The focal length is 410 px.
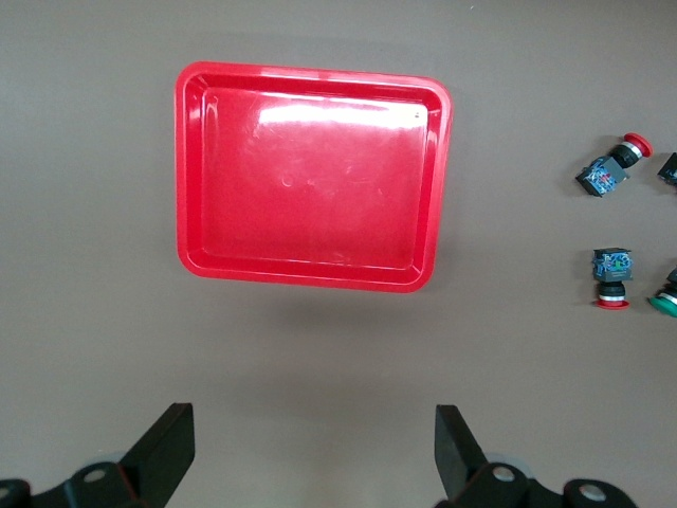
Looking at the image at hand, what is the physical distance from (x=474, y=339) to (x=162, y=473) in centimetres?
51.5

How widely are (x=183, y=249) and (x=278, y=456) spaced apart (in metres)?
0.347

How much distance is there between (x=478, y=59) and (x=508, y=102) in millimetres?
63

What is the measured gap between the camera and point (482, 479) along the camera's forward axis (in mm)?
103

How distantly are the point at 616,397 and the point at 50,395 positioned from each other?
0.839 meters

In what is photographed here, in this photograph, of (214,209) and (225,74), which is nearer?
(225,74)

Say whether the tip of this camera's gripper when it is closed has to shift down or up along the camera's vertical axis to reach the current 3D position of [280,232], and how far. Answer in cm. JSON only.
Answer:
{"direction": "up", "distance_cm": 9.7}

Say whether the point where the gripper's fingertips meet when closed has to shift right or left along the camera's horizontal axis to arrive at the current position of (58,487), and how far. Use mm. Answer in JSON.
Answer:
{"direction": "left", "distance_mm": 64}

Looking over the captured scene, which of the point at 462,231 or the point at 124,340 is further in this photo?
the point at 124,340

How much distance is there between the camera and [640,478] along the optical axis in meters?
0.618

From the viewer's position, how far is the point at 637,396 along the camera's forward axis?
590 mm

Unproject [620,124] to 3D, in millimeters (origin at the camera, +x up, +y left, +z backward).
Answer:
(169, -351, -511)

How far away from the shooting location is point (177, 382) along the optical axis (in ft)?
1.975

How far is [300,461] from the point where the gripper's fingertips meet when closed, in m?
0.528

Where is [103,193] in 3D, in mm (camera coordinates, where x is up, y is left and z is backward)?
(87, 319, -544)

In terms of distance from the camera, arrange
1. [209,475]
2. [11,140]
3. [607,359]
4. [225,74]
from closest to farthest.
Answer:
[225,74]
[11,140]
[607,359]
[209,475]

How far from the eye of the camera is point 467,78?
50.3 cm

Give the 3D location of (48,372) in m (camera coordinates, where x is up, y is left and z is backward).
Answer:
(-0.168, 0.436, -0.603)

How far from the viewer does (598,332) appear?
1.873 feet

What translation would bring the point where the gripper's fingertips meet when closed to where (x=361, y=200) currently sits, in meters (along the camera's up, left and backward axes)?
(0.138, -0.036, -0.373)

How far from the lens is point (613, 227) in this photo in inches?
21.26

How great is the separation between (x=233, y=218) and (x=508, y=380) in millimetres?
450

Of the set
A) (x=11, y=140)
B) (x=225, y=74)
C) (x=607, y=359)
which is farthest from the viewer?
(x=607, y=359)

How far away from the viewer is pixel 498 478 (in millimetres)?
102

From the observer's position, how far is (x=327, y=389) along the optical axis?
23.55 inches

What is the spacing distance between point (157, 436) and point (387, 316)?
464 millimetres

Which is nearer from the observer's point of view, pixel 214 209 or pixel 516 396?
pixel 214 209
